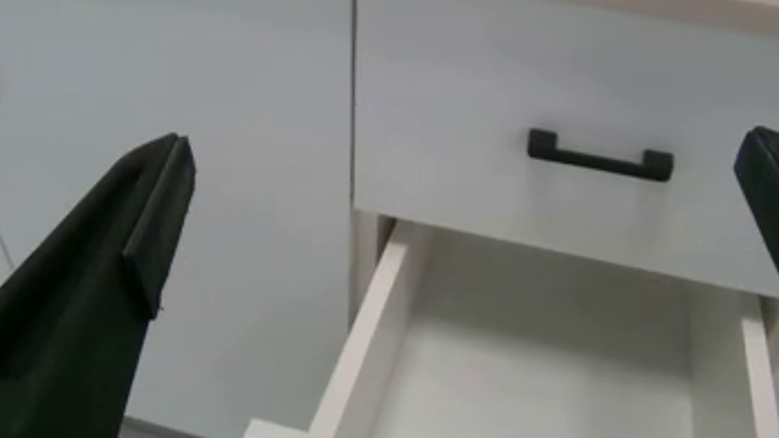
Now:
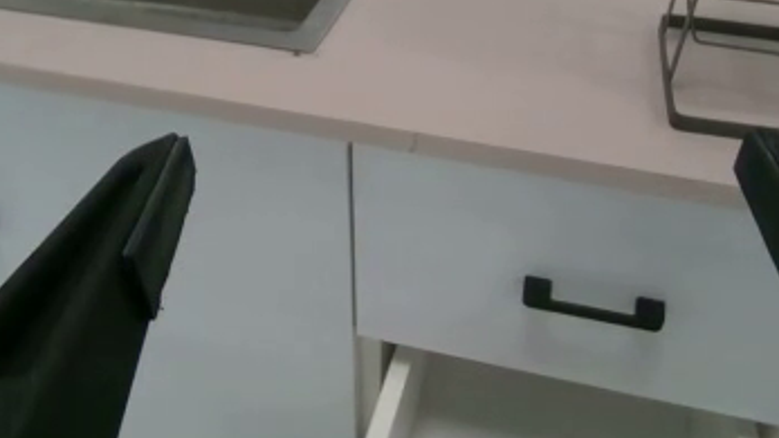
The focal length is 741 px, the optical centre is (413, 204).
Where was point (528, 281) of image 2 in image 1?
[533, 134]
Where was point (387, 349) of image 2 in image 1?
[385, 225]
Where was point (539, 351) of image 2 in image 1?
[543, 217]
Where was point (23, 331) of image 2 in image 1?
on the gripper
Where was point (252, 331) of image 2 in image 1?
[247, 206]
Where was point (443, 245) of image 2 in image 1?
[447, 93]
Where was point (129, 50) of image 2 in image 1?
out of view
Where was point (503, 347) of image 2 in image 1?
[506, 213]
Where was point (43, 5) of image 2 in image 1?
out of view
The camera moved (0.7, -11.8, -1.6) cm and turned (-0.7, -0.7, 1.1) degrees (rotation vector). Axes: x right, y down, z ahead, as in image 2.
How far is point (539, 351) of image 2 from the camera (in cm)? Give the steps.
Same point in image 1: (543, 217)
Lens distortion: small
Corrected for the turn = (543, 217) rotated by (0.7, 0.7, -1.1) degrees = (552, 205)
Parallax in y = 205 − 351 = -146 px
Pixels from centre = 205 − 204 = 1 px
Depth = (focal length × move down − pixels from centre × move ahead) ÷ parallax = (741 × (-11.8) − 1 × (-1.6)) ÷ (-146) = (-8743.8 − (-1.6)) ÷ (-146) = -8742.2 ÷ (-146) = 59.9 cm
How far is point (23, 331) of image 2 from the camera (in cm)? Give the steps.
Same point in image 1: it moves with the camera, so can't triangulate
Depth ≈ 8.9 cm
